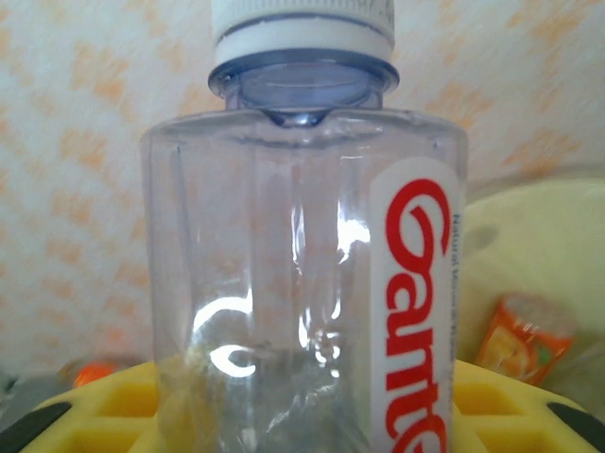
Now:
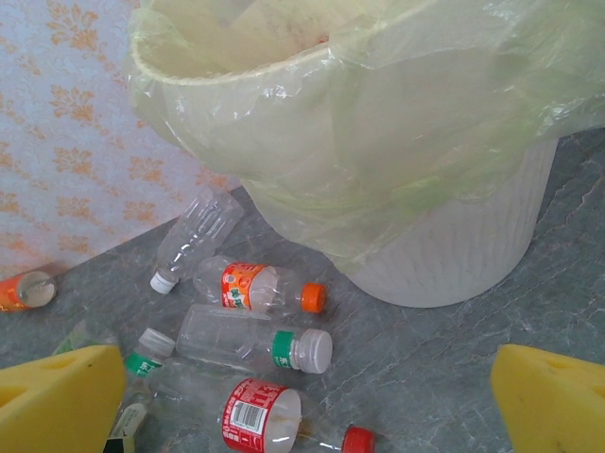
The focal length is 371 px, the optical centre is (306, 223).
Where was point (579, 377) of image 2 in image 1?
on the gripper
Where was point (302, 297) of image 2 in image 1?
out of view
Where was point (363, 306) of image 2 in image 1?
out of view
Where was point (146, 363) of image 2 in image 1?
out of view
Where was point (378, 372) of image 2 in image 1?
out of view
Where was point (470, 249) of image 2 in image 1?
out of view
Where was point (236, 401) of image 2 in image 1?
out of view
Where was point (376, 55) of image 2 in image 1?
out of view
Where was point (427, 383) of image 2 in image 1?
out of view
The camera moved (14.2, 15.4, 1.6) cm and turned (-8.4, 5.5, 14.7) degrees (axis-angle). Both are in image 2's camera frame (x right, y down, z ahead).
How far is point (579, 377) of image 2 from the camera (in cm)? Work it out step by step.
Match in image 1: it moves with the camera, so can't triangulate
Depth by eye ≈ 7.3 cm
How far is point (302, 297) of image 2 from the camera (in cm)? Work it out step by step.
Match in image 1: out of view, so can't triangulate
Depth by eye ≈ 39.0 cm
